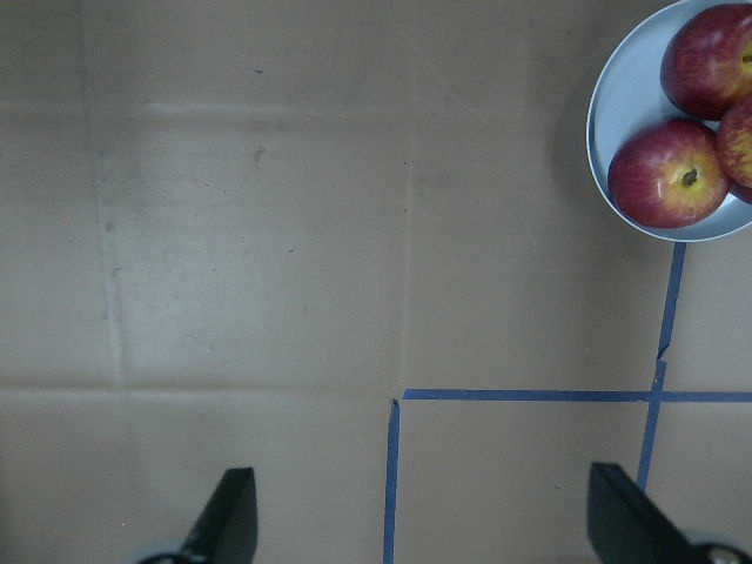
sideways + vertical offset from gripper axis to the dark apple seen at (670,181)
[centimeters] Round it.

Move the gripper 19cm right and 11cm up.

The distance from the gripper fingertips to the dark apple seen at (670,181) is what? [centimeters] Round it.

Around 32cm, I'd say.

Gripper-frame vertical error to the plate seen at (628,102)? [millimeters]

Move 170mm up.

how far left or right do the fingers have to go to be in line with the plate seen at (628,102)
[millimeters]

Just about 179mm right.

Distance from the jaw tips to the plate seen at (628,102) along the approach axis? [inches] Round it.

It's 11in.

